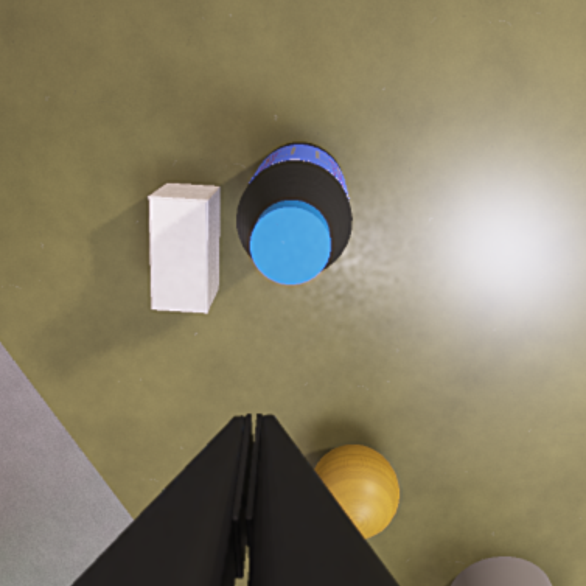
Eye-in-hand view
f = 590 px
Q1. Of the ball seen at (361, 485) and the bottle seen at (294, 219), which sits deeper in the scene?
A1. My answer is the ball.

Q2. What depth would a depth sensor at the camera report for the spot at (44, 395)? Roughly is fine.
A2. I'd say 39 centimeters.

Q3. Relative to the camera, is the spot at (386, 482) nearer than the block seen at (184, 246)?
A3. No.

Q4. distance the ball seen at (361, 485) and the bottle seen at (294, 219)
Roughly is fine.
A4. Approximately 20 centimeters.

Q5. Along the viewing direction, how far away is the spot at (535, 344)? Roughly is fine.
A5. Approximately 37 centimeters.

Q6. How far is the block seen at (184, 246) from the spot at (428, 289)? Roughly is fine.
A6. That's roughly 15 centimeters.

